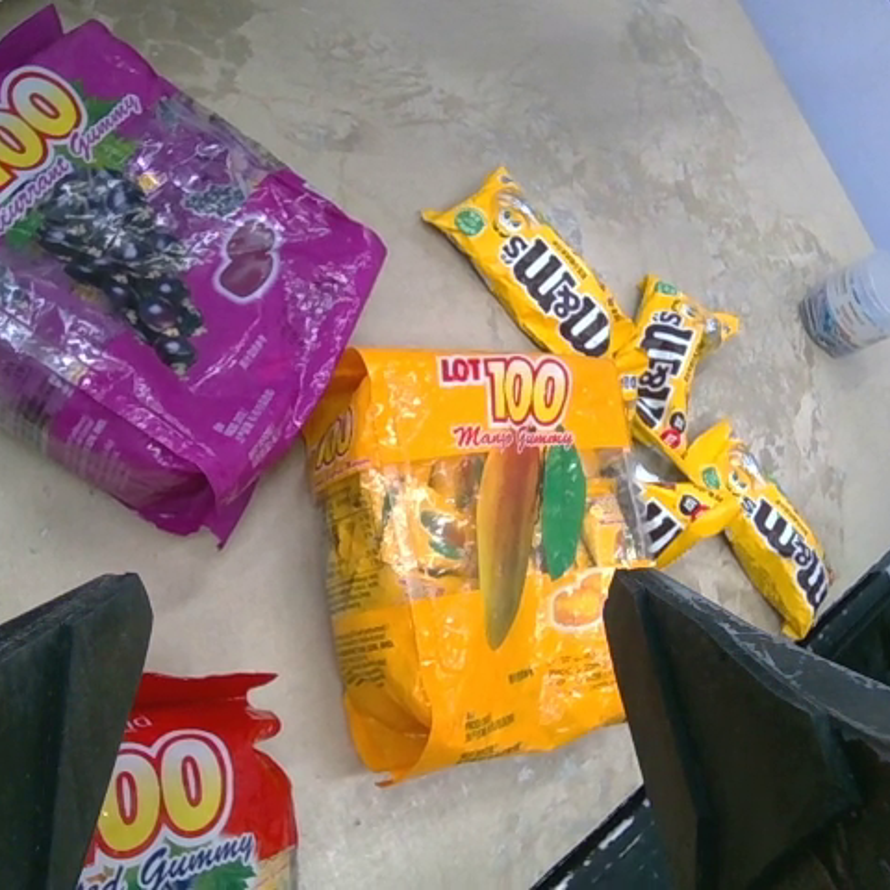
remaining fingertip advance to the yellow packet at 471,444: 13 cm
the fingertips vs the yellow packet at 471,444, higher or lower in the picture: lower
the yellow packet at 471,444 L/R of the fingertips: right
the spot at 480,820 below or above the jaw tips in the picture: below
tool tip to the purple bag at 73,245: 19 cm
